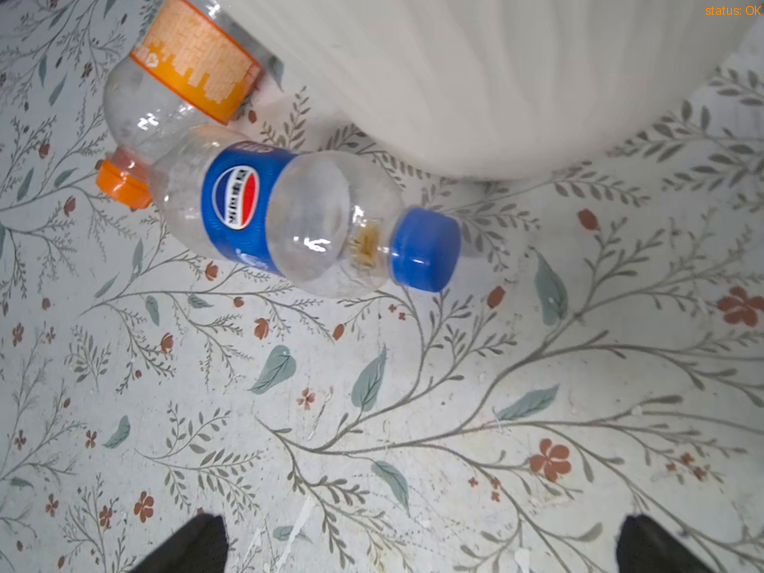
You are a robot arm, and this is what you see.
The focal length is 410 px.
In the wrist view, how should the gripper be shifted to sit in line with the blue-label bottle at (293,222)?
2.0 inches left / 1.5 inches up
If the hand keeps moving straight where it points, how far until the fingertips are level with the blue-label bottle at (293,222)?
roughly 4.0 inches
